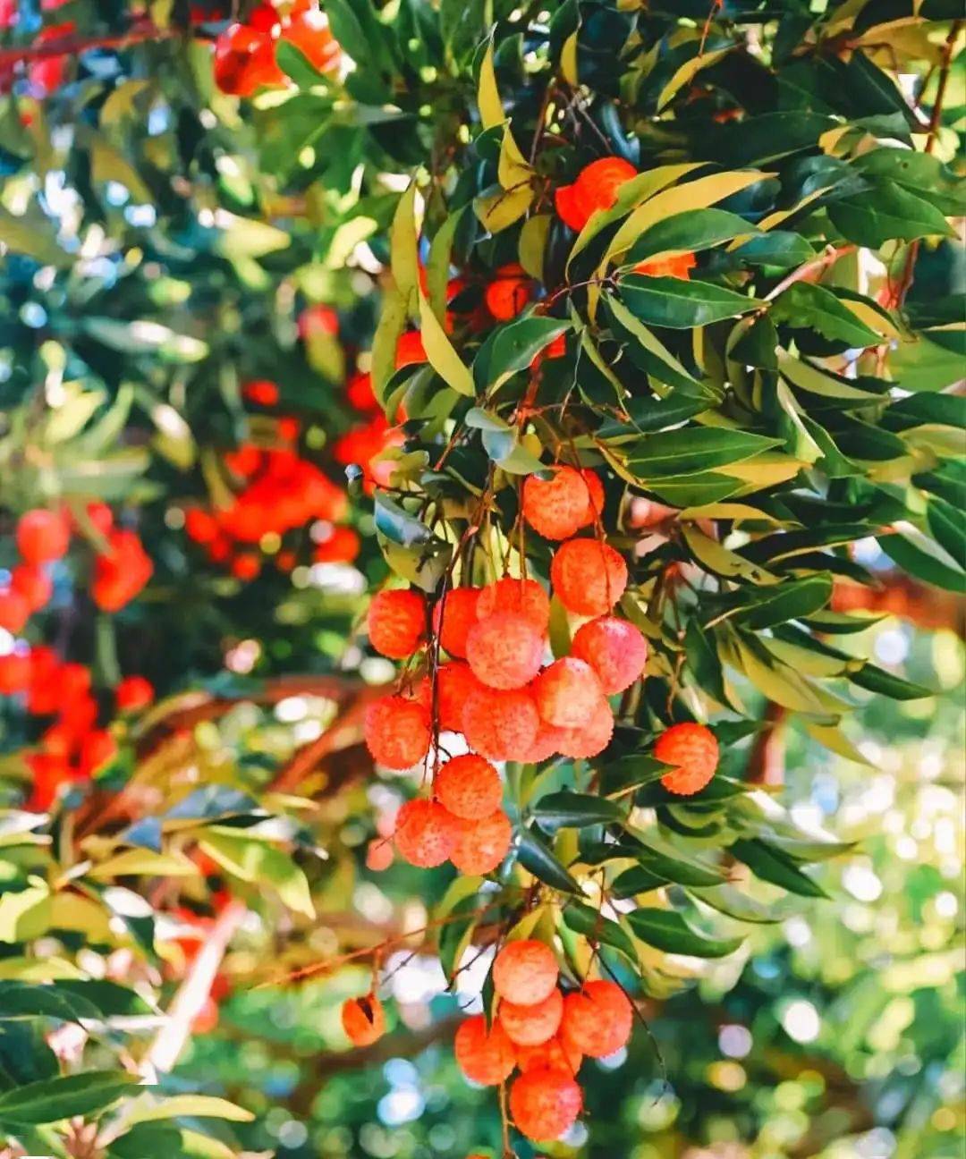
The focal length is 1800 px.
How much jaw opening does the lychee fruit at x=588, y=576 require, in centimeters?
Somewhere near 3.2 centimeters.
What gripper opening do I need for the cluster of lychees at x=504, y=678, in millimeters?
I'd estimate 117 millimeters.
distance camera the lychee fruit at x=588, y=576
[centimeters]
78.4 centimeters.
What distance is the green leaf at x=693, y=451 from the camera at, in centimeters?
76.4 centimeters from the camera.
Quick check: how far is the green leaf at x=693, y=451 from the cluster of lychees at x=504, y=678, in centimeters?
Best guess: 12.6 centimeters.
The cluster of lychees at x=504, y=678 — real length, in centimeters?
18.1 centimeters end to end.
